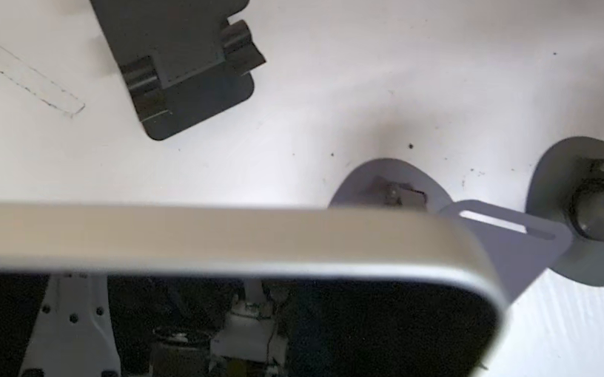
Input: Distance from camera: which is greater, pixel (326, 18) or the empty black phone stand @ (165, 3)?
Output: Pixel (326, 18)
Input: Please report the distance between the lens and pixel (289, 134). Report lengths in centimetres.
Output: 30.4cm
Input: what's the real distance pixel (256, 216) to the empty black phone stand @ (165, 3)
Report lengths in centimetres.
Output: 16.5cm
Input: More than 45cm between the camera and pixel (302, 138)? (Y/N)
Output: N
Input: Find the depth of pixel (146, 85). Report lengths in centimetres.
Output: 23.3cm
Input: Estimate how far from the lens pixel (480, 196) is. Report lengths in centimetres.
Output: 34.2cm
